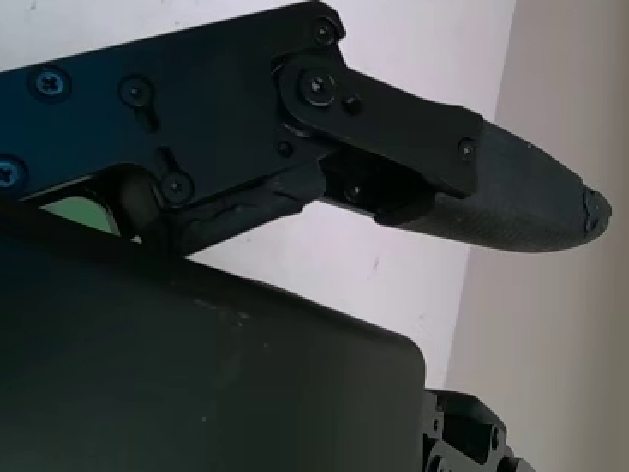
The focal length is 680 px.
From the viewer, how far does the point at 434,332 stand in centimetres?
62.8

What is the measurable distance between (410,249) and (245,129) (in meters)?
0.48

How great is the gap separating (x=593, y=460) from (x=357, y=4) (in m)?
0.48

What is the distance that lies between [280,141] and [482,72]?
24.19 inches

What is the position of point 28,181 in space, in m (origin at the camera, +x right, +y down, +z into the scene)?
(-0.031, -0.006, 0.074)

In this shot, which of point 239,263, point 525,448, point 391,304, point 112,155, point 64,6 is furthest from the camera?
point 525,448

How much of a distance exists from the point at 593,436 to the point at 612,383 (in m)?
0.05

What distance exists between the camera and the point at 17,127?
0.07 m

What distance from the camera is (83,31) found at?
252 mm

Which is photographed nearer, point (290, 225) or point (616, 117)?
point (290, 225)

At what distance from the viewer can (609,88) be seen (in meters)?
0.70

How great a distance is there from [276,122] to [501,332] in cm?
62.2

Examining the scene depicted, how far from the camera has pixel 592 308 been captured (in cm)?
65.8

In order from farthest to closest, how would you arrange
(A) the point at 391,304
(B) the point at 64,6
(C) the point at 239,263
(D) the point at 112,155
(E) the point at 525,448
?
(E) the point at 525,448, (A) the point at 391,304, (C) the point at 239,263, (B) the point at 64,6, (D) the point at 112,155

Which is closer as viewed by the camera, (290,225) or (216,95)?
(216,95)

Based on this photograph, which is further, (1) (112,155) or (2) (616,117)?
(2) (616,117)

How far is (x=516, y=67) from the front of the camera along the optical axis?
2.368ft

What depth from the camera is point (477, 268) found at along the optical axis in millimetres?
687

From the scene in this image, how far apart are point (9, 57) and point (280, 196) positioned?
0.582 feet

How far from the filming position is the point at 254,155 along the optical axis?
0.286 ft

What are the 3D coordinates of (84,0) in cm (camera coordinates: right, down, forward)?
(-8.5, -8.7, 25.0)

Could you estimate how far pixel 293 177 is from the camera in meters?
0.09

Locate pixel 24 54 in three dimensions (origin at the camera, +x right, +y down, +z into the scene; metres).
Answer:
(-0.099, -0.062, 0.233)
